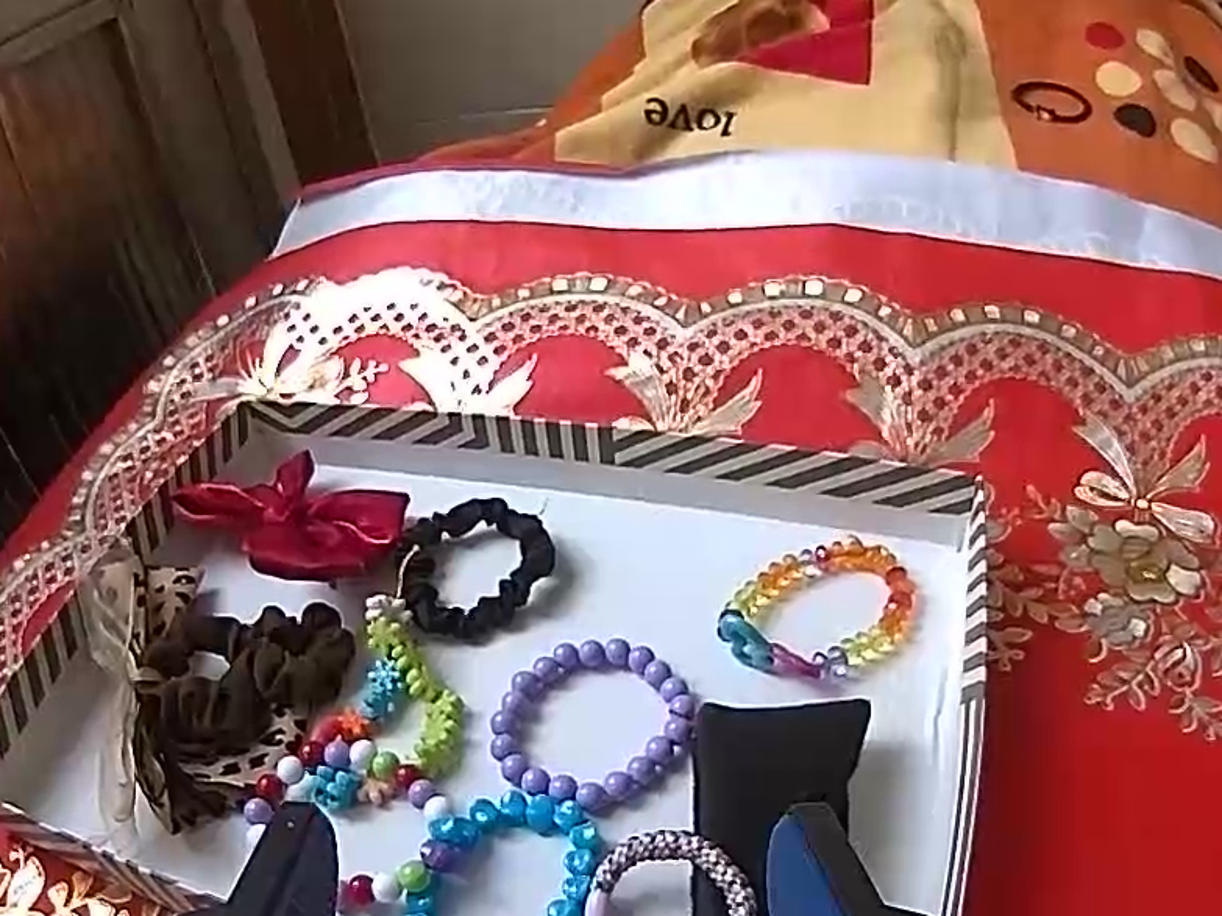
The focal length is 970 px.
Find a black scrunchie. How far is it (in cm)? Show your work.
Pixel: (490, 612)
Endpoints: (401, 596), (552, 540)
Size in pixels = √((552 − 401)² + (596 − 540)²) = 161 px
True size ≈ 6.1 cm
Distance from the camera = focal length × true size / size in pixels = 970 × 6.1 / 161 = 36.8 cm
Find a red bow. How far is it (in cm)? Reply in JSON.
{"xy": [298, 536], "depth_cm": 37.1}
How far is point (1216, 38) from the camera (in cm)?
47.3
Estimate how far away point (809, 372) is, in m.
0.417
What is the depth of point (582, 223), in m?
0.492
